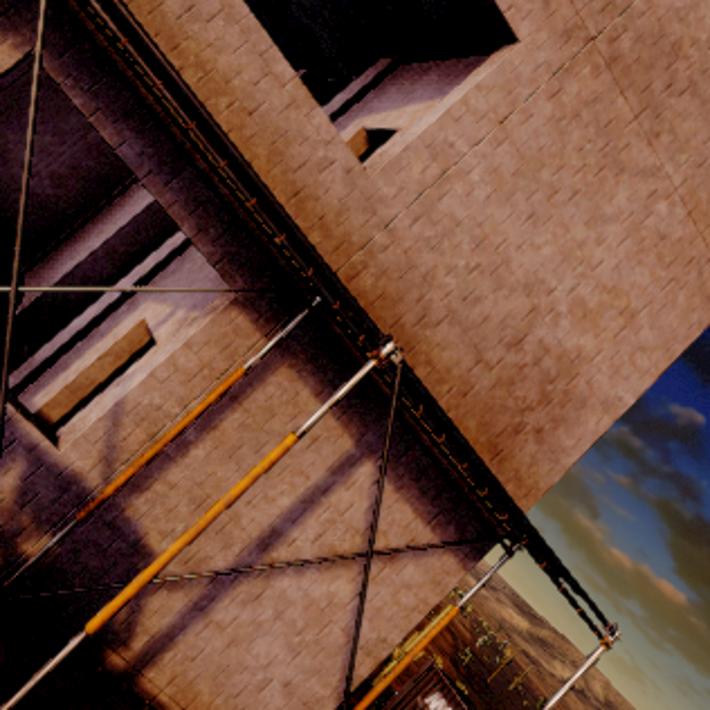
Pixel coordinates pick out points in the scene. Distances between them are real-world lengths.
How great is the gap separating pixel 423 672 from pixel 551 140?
23257mm

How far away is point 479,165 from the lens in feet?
25.1

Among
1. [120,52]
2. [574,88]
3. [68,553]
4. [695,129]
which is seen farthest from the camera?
[695,129]

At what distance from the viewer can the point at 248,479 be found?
5662 mm

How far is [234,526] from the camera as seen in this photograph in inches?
307

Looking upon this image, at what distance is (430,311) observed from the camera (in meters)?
7.96

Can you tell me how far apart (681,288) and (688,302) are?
0.22 meters

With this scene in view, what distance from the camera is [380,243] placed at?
7.46m

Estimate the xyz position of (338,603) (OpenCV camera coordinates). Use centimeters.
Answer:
(-24, 264, 865)

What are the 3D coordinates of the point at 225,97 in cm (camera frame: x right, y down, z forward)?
(-121, -240, 631)

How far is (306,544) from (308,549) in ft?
0.21

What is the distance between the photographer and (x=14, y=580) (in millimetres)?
6737

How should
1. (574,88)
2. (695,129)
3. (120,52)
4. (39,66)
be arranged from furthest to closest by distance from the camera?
(695,129), (574,88), (120,52), (39,66)

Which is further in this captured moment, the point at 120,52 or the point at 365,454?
the point at 365,454

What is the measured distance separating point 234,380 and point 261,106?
264 cm

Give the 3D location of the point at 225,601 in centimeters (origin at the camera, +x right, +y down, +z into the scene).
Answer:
(-140, 248, 804)

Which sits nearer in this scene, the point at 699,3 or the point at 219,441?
the point at 219,441

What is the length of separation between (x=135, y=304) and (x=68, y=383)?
144 centimetres

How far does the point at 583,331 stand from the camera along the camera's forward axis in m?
8.91

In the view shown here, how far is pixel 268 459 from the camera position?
569cm

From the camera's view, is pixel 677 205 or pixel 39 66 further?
pixel 677 205

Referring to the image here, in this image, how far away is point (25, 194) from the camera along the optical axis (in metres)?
4.29

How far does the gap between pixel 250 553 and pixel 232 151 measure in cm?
469
